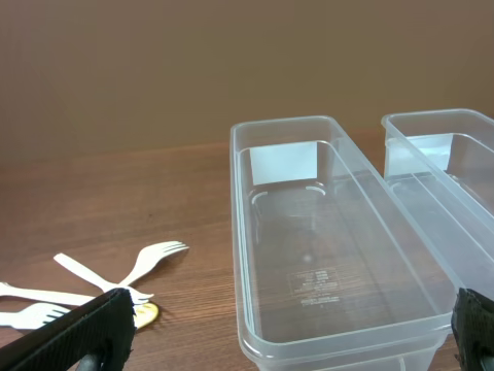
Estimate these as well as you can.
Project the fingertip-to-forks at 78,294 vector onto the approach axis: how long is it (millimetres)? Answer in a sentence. The forks at 78,294 are 168 millimeters ahead.
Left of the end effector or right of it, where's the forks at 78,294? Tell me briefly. Left, that's it.
